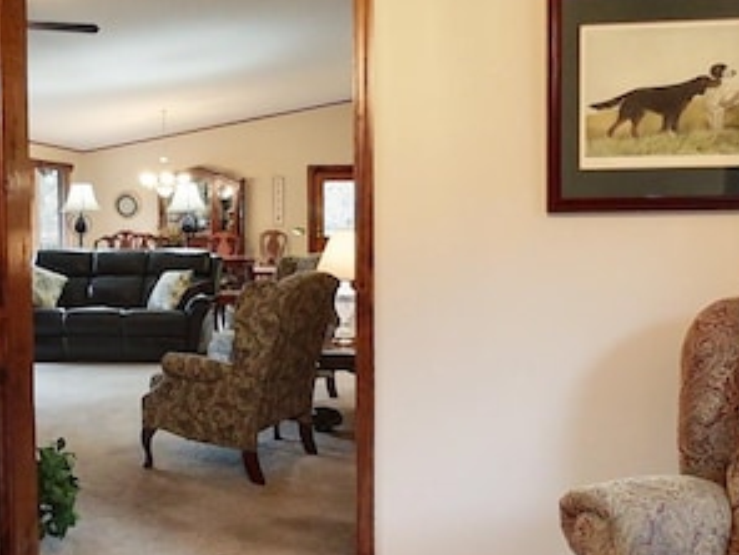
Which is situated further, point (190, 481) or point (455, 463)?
point (190, 481)

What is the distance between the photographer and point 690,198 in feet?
8.03

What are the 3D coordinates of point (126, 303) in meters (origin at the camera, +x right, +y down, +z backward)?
(-2.26, 0.24, -7.71)

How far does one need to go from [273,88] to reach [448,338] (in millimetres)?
7355

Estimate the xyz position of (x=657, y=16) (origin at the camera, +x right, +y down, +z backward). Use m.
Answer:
(0.79, -0.72, -2.41)

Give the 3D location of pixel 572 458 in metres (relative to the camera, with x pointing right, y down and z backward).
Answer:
(0.58, 0.52, -2.53)

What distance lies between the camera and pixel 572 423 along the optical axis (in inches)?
99.2

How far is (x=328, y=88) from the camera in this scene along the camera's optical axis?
32.5 ft

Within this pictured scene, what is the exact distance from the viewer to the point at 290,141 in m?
11.5

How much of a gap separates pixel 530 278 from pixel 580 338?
0.22 meters

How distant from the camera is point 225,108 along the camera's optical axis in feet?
33.7

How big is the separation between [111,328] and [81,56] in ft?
7.50

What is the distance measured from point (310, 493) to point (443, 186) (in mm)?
1878

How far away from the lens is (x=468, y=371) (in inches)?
99.0

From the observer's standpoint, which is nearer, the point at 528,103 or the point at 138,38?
the point at 528,103

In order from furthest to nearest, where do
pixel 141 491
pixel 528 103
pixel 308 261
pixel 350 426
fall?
1. pixel 308 261
2. pixel 350 426
3. pixel 141 491
4. pixel 528 103

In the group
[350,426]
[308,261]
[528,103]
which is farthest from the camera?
[308,261]

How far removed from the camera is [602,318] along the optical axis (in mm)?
2494

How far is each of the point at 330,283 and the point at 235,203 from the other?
756 cm

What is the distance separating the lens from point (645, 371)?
250 centimetres

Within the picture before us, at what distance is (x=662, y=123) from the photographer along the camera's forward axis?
2.43 metres

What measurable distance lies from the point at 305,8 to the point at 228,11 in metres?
0.52

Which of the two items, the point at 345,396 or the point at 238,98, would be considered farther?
the point at 238,98
